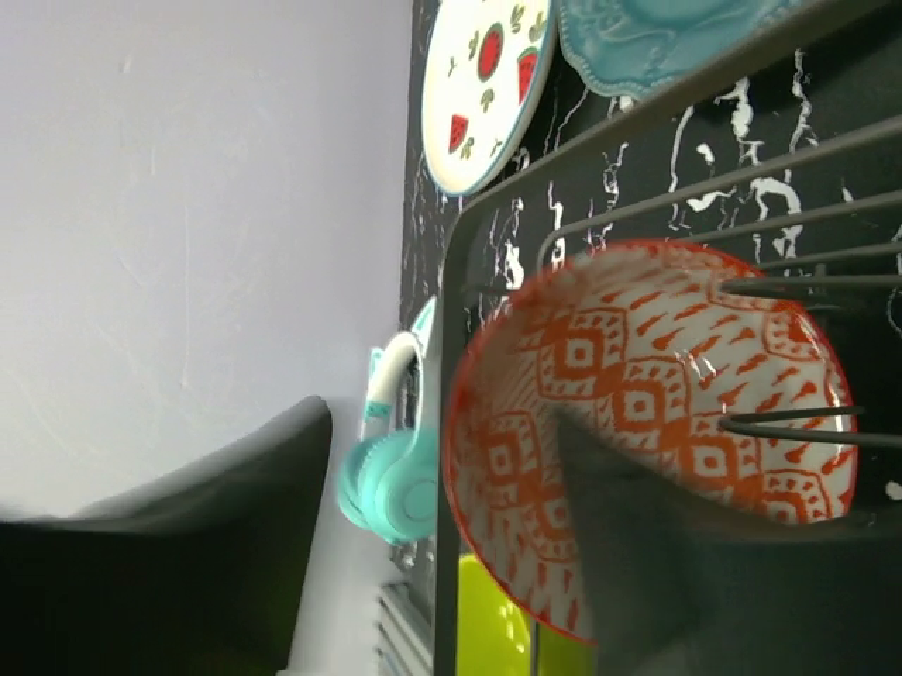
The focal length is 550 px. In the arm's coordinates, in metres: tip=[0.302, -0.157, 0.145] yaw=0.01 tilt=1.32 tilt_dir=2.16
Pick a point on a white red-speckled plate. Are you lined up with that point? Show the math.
White red-speckled plate: pixel (627, 337)
Where the gripper would land if lowered straight down: (464, 414)
Offset right in the picture: about -0.008 m, ignoring height (the point only appears right of the landing spot because of the viewpoint)
Offset up in the picture: about 0.025 m
Picture right, in the arm's axes = (cos(yaw), sin(yaw)) = (cos(0.01), sin(0.01)) = (1.000, 0.010)
Picture up, in the arm's axes = (-sin(yaw), cos(yaw)) = (-0.010, 1.000)
Move = offset right * picture right + offset up * picture up = -0.008 * (1.000, 0.010) + 0.025 * (-0.010, 1.000) = (-0.008, 0.025) m
Goal = tip + move = (0.302, -0.157) + (-0.008, 0.025) = (0.294, -0.132) m
Length of the move = sqrt((-0.008)^2 + 0.025^2) = 0.026 m
Lined up (within 0.02 m)? 0.026 >= 0.02, so no
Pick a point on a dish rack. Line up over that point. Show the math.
Dish rack: pixel (832, 288)
Where the gripper would land if lowered straight down: (464, 414)
Offset right in the picture: about 0.024 m
Offset up in the picture: about 0.044 m
Picture right, in the arm's axes = (cos(yaw), sin(yaw)) = (cos(0.01), sin(0.01)) = (1.000, 0.010)
Picture up, in the arm's axes = (-sin(yaw), cos(yaw)) = (-0.010, 1.000)
Move = offset right * picture right + offset up * picture up = 0.024 * (1.000, 0.010) + 0.044 * (-0.010, 1.000) = (0.024, 0.044) m
Goal = tip + move = (0.302, -0.157) + (0.024, 0.044) = (0.326, -0.113) m
Length of the move = sqrt(0.024^2 + 0.044^2) = 0.050 m
Lined up before the move (within 0.02 m)? 0.050 >= 0.02, so no
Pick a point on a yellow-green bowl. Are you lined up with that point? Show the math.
Yellow-green bowl: pixel (493, 627)
Where the gripper would land if lowered straight down: (464, 414)
Offset right in the picture: about -0.150 m, ignoring height (the point only appears right of the landing spot because of the viewpoint)
Offset up in the picture: about -0.131 m
Picture right, in the arm's axes = (cos(yaw), sin(yaw)) = (cos(0.01), sin(0.01)) = (1.000, 0.010)
Picture up, in the arm's axes = (-sin(yaw), cos(yaw)) = (-0.010, 1.000)
Move = offset right * picture right + offset up * picture up = -0.150 * (1.000, 0.010) + (-0.131) * (-0.010, 1.000) = (-0.149, -0.133) m
Goal = tip + move = (0.302, -0.157) + (-0.149, -0.133) = (0.153, -0.290) m
Length of the move = sqrt((-0.149)^2 + (-0.133)^2) = 0.200 m
Lined up (within 0.02 m)? 0.200 >= 0.02, so no
